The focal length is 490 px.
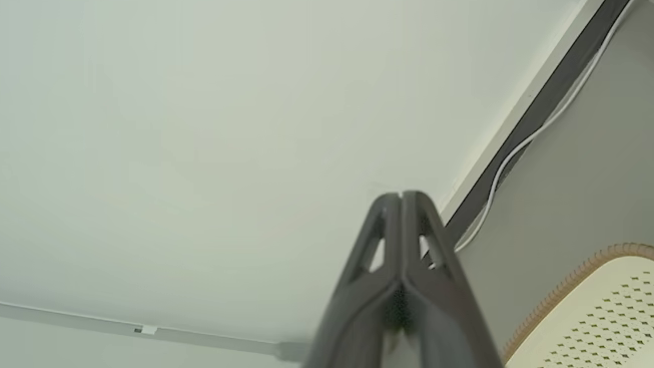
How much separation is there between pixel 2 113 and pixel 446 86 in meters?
0.559

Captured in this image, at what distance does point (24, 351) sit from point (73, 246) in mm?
172

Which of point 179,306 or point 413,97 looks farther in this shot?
point 179,306

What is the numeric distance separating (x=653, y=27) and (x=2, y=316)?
100.2cm

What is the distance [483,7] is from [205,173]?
43.6cm

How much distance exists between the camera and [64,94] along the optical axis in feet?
2.077

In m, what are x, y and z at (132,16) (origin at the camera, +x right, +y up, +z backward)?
(-0.218, 0.190, -0.581)

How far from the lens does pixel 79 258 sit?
79.6cm

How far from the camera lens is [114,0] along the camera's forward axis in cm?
56.8

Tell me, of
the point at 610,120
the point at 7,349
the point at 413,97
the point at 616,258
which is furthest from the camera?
the point at 7,349

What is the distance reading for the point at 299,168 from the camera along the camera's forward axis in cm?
72.8

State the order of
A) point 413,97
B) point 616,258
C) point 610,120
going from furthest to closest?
point 413,97 → point 610,120 → point 616,258

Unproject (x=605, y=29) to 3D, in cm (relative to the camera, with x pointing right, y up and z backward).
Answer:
(36.2, 20.1, -59.9)

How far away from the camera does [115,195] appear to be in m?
0.731

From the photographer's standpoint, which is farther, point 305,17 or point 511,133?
point 511,133

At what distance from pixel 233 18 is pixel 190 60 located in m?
0.077

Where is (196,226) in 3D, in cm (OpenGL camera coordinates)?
(-19.3, -6.3, -77.6)

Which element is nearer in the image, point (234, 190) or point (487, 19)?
point (487, 19)

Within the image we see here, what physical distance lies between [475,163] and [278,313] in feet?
1.445

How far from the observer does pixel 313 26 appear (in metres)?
0.599

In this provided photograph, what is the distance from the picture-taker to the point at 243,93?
64.9cm

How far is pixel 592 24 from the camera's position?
59.9 cm

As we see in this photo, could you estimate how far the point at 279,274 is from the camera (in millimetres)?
853
